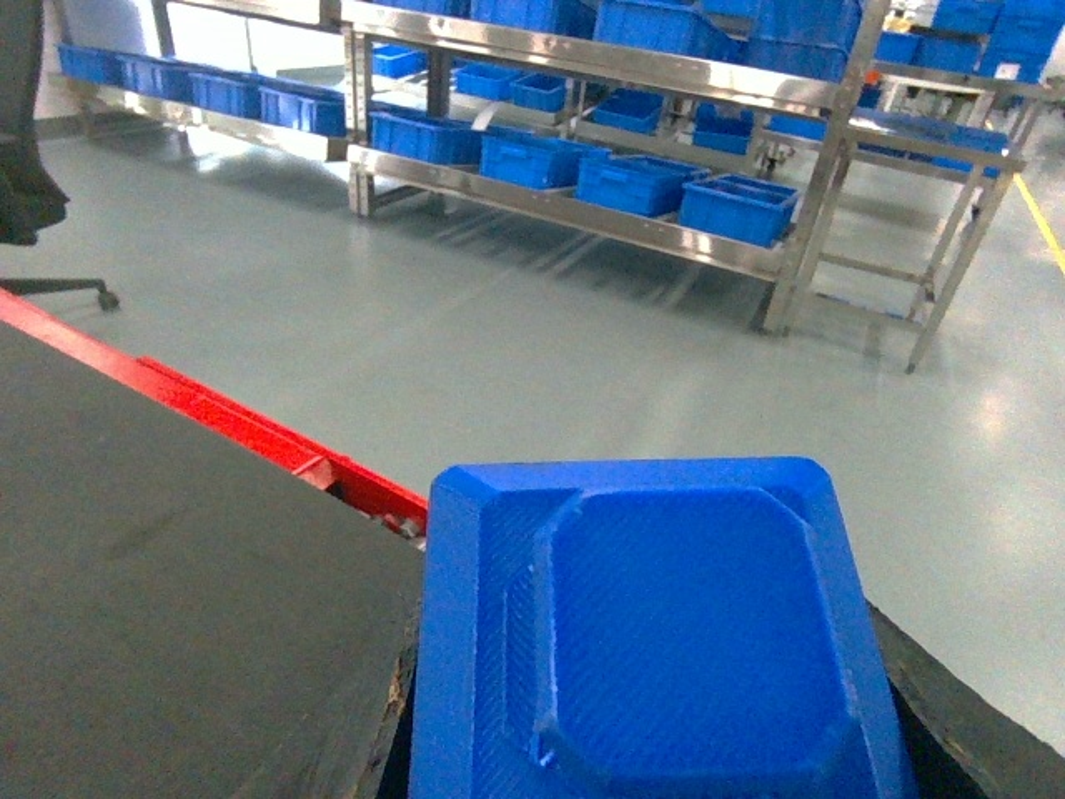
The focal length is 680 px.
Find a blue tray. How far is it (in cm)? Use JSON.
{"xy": [649, 631], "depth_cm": 6.5}
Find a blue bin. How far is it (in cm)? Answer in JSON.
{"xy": [678, 29], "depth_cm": 221.4}
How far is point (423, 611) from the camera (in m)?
0.069
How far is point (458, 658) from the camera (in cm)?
6.5
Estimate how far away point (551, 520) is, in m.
0.067
